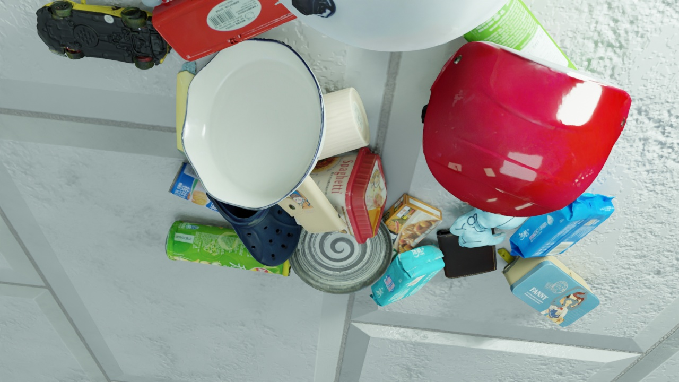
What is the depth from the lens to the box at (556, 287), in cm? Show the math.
Edges: (514, 260), (585, 314)
Real size across the view ~ 15.9 cm
Size in the image = sqrt((585 - 514)**2 + (314 - 260)**2) = 89 px
Focal length ~ 490 px
Depth = focal length * real size / size in the image = 490 * 15.9 / 89 = 87.5 cm
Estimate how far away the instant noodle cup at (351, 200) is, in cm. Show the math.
Edges: (323, 159), (372, 237)
Real size across the view ~ 13.6 cm
Size in the image = sqrt((372 - 323)**2 + (237 - 159)**2) = 92 px
Depth = focal length * real size / size in the image = 490 * 13.6 / 92 = 72.4 cm
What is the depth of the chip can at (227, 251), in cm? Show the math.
Edges: (165, 243), (288, 261)
Real size across the view ~ 22.0 cm
Size in the image = sqrt((288 - 165)**2 + (261 - 243)**2) = 124 px
Depth = focal length * real size / size in the image = 490 * 22.0 / 124 = 86.9 cm
